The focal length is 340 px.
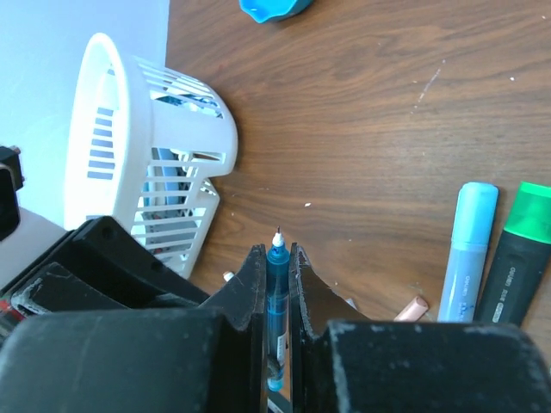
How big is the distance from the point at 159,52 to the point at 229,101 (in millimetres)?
319

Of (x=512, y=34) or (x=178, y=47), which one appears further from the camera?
(x=178, y=47)

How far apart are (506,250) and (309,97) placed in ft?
0.80

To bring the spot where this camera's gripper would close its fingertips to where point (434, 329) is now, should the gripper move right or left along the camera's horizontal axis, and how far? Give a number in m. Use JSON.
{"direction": "right", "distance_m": 0.016}

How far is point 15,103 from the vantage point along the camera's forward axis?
57.8 centimetres

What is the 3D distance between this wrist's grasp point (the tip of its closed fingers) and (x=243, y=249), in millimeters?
317

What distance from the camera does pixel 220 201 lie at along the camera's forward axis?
19.98 inches

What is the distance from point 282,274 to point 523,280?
0.549 ft

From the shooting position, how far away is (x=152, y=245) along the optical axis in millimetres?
461

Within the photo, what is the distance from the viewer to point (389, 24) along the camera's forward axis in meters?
0.29

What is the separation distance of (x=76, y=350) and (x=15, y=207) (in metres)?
0.17

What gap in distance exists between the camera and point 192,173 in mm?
427

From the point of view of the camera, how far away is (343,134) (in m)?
0.33

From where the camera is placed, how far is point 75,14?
610 millimetres

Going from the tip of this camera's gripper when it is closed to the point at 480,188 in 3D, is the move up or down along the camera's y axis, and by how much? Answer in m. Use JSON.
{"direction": "up", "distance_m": 0.033}

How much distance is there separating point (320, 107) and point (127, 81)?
0.20 metres

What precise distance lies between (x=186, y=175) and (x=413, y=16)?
12.21 inches

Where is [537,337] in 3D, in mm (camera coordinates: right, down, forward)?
(160, 79, 209)

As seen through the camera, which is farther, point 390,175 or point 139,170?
point 139,170

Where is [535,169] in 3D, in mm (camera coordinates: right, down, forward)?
(160, -27, 211)

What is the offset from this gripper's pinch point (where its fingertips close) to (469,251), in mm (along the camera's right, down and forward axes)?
(126, 9, 75)

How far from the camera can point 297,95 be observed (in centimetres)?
38.2

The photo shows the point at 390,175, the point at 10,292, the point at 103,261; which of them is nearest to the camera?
the point at 10,292

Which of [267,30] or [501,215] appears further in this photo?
[267,30]

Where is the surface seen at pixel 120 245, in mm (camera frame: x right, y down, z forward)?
(-88, 18, 184)

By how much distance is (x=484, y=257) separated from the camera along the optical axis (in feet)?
0.74

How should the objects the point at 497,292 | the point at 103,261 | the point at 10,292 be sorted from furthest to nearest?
1. the point at 497,292
2. the point at 103,261
3. the point at 10,292
